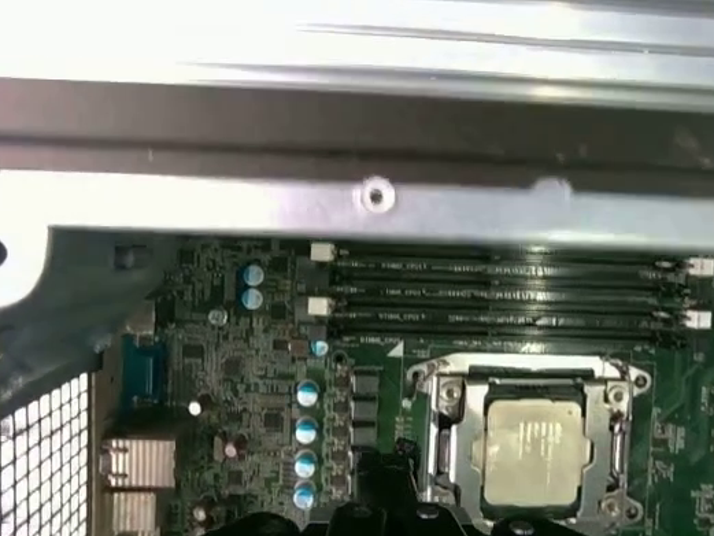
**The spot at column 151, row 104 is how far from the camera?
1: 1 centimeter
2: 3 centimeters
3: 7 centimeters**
3: 7 centimeters

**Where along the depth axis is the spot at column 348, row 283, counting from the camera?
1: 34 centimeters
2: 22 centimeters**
2: 22 centimeters

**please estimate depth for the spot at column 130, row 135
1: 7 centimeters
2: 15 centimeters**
1: 7 centimeters

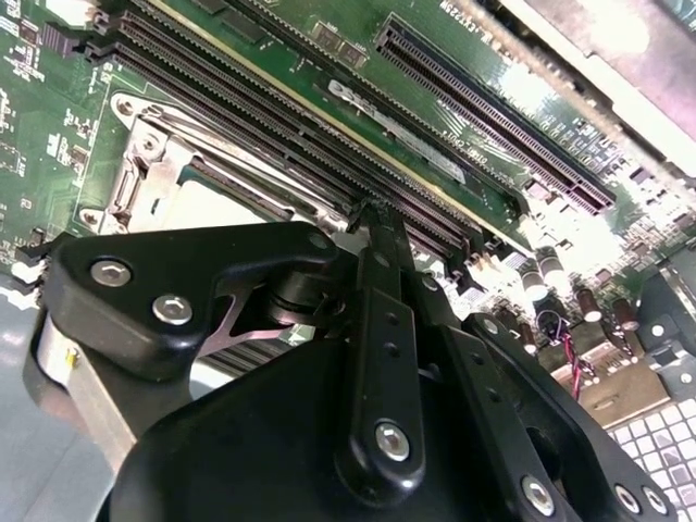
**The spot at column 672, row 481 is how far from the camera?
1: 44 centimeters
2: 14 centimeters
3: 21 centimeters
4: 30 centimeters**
2: 14 centimeters

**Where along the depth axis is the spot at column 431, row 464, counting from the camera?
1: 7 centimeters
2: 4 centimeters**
1: 7 centimeters

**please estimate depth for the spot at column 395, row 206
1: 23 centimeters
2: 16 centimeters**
2: 16 centimeters

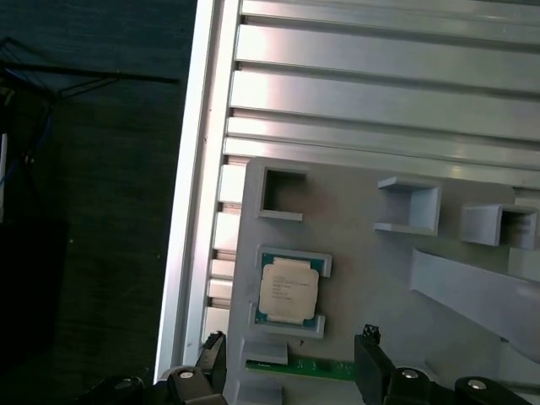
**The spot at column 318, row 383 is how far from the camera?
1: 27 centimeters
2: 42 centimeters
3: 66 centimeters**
1: 27 centimeters

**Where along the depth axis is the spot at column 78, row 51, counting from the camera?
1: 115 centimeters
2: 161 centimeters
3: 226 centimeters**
1: 115 centimeters

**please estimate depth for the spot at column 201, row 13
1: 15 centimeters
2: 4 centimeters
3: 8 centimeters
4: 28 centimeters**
4: 28 centimeters

